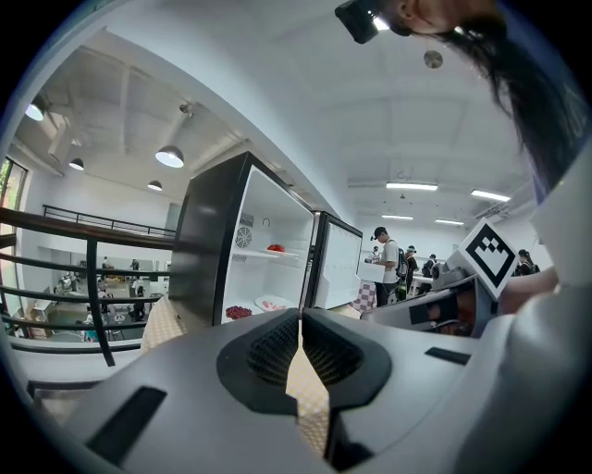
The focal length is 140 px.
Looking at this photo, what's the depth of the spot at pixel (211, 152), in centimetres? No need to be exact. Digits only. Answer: 339
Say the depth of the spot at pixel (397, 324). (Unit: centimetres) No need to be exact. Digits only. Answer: 11
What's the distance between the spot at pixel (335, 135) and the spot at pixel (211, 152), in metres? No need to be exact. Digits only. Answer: 3.50
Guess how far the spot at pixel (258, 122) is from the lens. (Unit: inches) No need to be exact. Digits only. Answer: 46
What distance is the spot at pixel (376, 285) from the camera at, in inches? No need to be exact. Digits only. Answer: 69
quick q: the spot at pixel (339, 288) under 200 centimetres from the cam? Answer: yes
